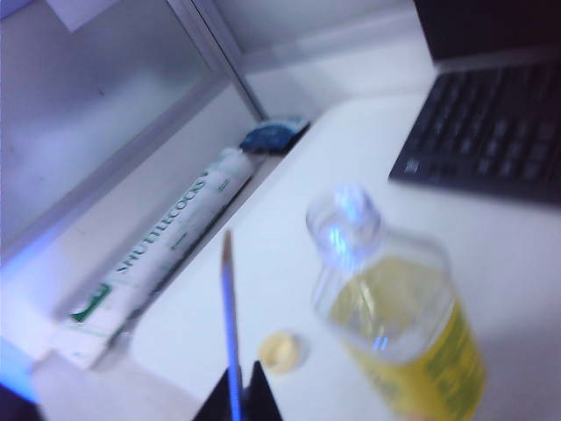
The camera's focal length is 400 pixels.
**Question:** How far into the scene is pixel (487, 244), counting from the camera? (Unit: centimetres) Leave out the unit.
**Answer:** 32.9

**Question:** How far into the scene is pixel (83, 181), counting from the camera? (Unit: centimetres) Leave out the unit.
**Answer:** 64.9

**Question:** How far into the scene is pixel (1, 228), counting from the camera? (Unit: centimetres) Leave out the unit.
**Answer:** 58.0

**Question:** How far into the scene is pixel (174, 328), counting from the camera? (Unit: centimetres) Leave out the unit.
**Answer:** 45.0

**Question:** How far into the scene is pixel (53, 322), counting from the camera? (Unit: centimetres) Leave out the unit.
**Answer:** 63.1

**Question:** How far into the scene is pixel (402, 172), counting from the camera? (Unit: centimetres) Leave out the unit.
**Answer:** 42.7

